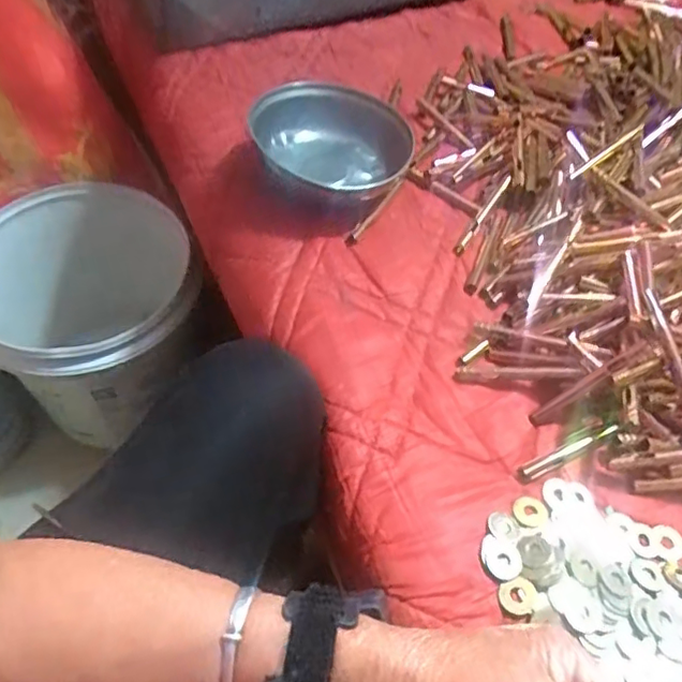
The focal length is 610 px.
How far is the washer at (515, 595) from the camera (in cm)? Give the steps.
Edges: (518, 576), (518, 618)
Actual size ≈ 2.4 cm
Size in pixels = 618 - 576 = 42 px
Depth = focal length * actual size / size in pixels = 610 * 2.4 / 42 = 34.9 cm
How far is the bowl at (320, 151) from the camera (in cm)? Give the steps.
Edges: (251, 139), (414, 139)
Actual size ≈ 14.3 cm
Size in pixels = 414 - 251 = 163 px
Depth = focal length * actual size / size in pixels = 610 * 14.3 / 163 = 53.5 cm
